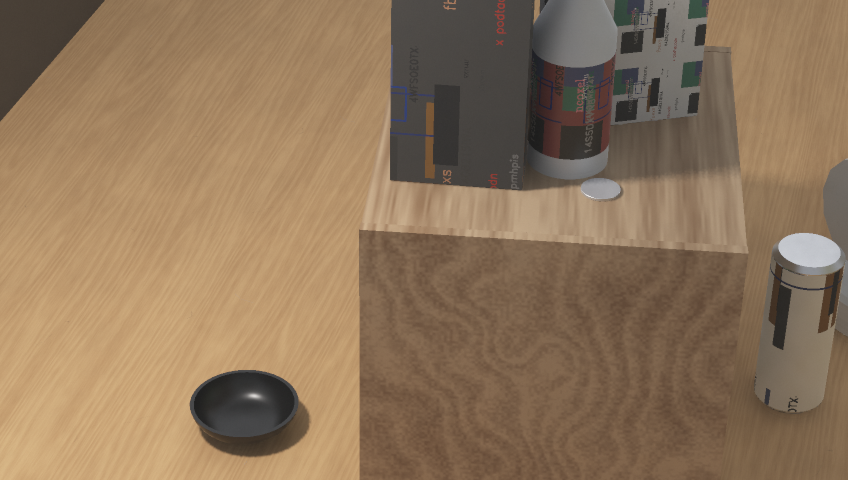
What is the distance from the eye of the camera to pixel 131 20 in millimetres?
2040

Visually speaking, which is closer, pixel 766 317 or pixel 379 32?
pixel 766 317

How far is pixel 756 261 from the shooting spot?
5.558 ft

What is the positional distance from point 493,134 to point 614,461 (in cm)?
23.8

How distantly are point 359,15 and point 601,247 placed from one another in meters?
0.860

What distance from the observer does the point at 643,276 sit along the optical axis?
125.8cm

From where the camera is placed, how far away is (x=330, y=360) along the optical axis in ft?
5.149

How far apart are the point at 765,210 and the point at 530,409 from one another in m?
0.512

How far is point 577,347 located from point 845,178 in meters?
0.372

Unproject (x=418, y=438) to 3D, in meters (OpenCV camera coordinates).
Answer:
(-0.004, 0.132, 1.345)

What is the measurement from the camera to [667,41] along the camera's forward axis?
1344 millimetres

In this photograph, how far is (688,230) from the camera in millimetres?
1264

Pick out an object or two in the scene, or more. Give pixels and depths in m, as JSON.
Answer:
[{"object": "coin", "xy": [600, 189], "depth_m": 1.298}]

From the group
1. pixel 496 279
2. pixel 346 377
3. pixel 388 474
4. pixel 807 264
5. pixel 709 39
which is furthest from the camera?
pixel 709 39

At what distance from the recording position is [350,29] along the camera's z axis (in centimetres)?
203.1

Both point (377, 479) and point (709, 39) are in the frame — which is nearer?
point (377, 479)

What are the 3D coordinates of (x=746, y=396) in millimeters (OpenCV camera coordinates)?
(246, 120, 1540)

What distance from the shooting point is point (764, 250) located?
1708mm
